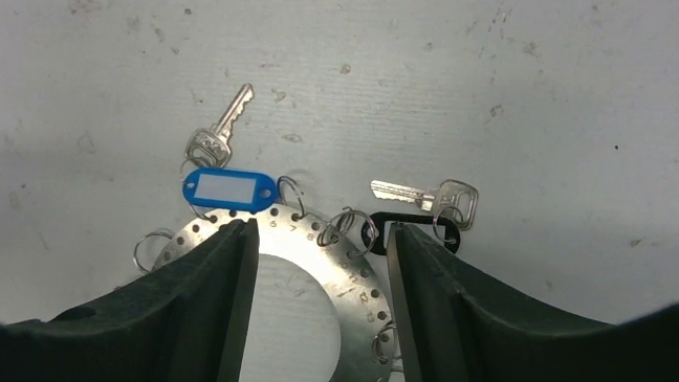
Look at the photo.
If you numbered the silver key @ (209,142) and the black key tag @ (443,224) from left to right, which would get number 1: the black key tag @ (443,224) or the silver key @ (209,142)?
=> The silver key.
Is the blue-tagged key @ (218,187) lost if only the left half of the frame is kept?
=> No.
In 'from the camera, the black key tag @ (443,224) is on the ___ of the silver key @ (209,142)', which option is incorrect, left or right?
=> Left.
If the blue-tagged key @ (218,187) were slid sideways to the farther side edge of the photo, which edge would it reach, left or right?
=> Right.
